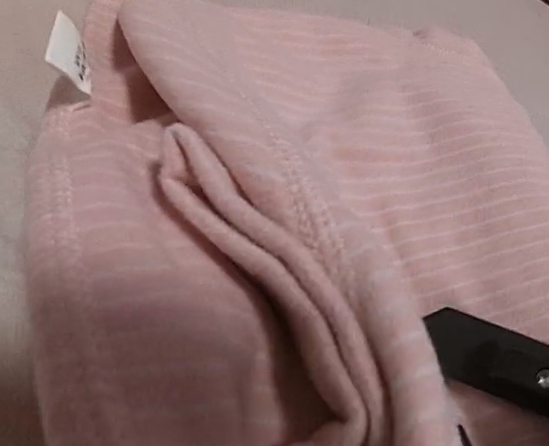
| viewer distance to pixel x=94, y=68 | 0.137 m |
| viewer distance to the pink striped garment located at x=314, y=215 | 0.100 m |
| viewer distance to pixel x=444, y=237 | 0.132 m |
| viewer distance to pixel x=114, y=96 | 0.133 m |
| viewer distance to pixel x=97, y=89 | 0.133 m |
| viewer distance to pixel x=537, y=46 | 0.383 m |
